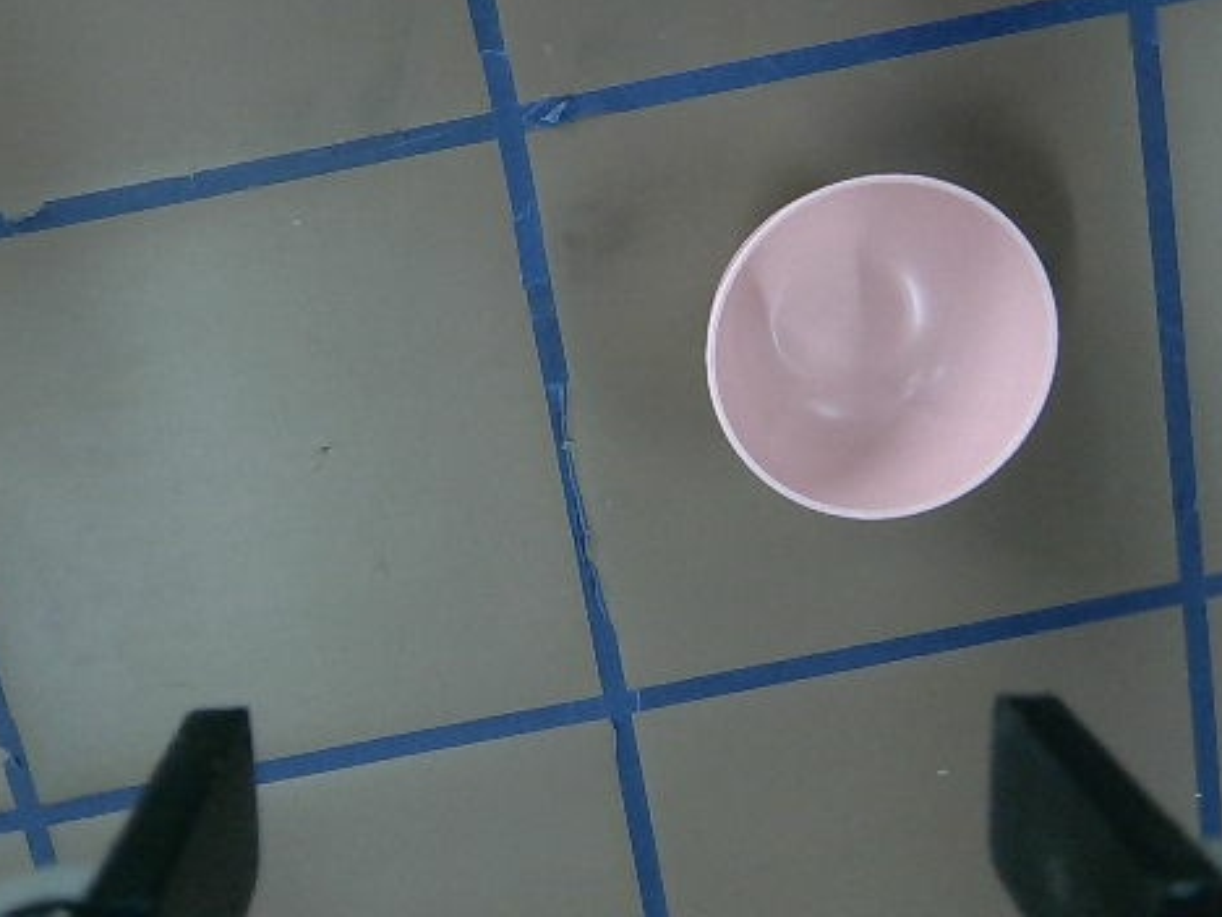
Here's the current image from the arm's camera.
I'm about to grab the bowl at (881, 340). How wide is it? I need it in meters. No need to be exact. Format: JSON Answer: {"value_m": 0.12}
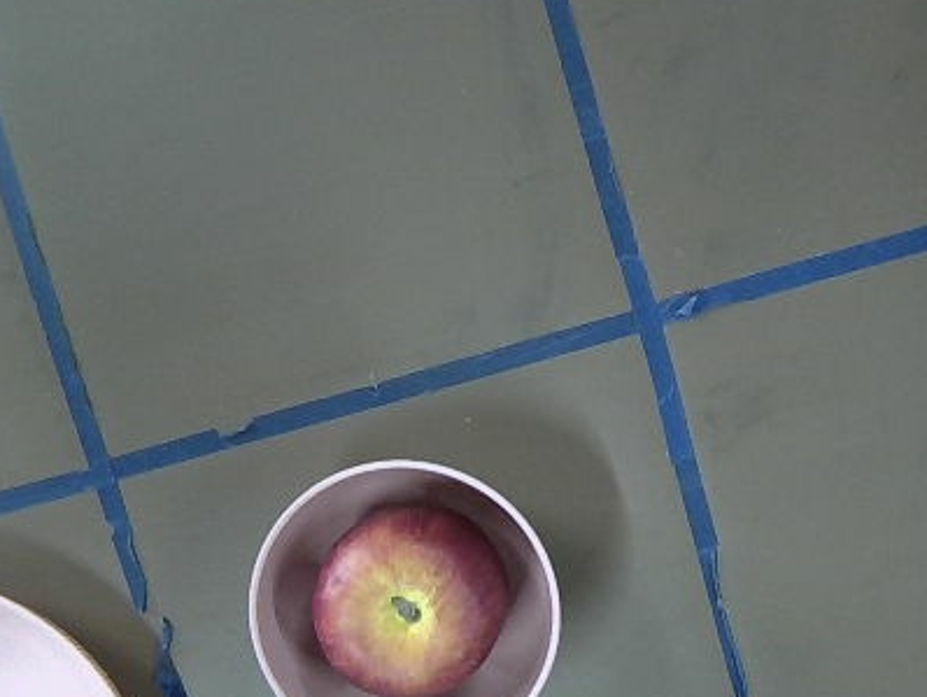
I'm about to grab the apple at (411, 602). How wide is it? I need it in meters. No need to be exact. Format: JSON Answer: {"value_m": 0.07}
